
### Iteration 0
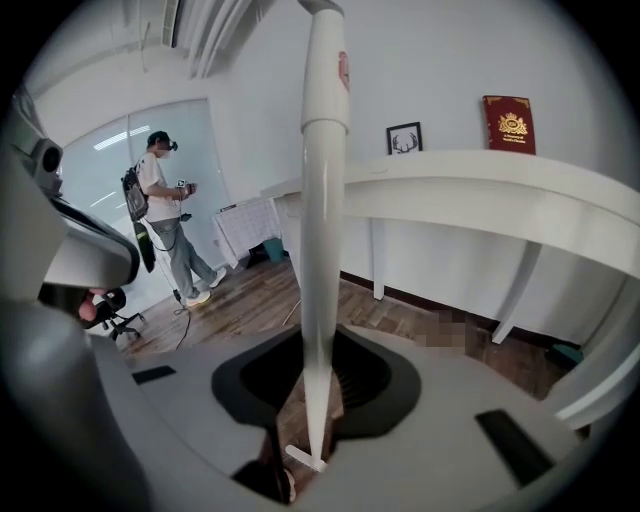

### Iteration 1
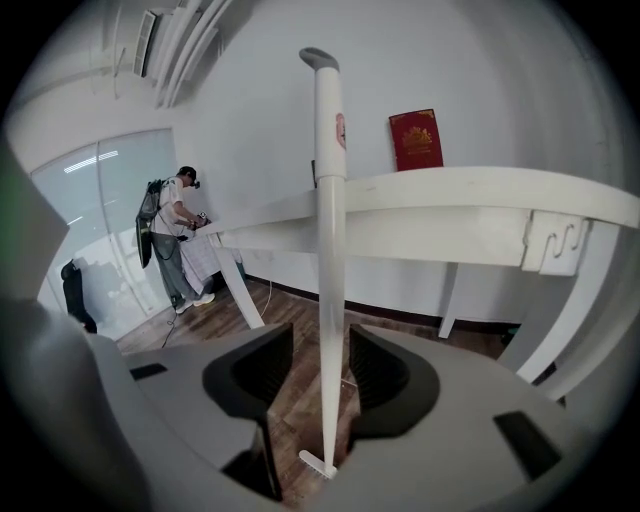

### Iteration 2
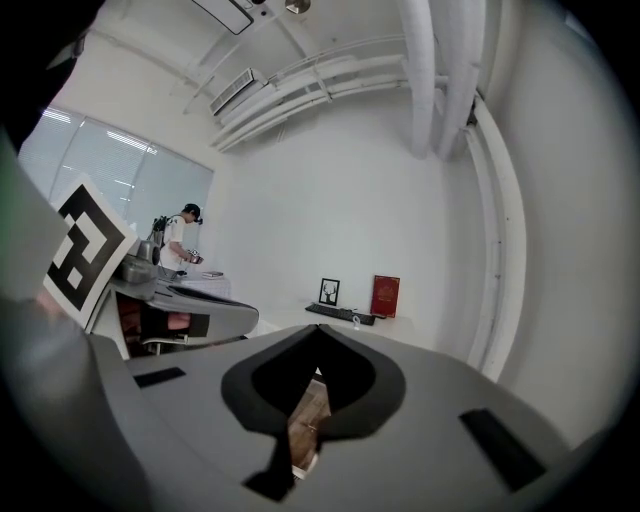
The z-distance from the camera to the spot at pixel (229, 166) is 215.2 centimeters.
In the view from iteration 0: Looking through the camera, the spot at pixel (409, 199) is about 14.4 centimeters away.
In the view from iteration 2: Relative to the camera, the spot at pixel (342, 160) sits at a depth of 126.2 centimeters.
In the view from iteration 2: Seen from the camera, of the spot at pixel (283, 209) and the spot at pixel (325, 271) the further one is the spot at pixel (283, 209).
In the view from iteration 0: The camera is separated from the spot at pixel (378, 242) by 78.2 centimeters.
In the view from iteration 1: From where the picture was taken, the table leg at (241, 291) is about 50.7 centimeters away.
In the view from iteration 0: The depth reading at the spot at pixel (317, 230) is 7.4 centimeters.
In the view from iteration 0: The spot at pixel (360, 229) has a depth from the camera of 89.3 centimeters.
